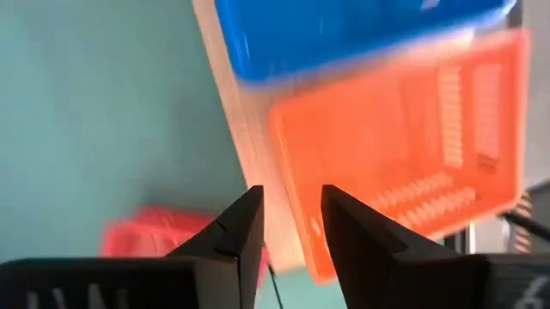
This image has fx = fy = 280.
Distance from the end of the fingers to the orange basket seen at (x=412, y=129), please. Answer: 17.3 centimetres.
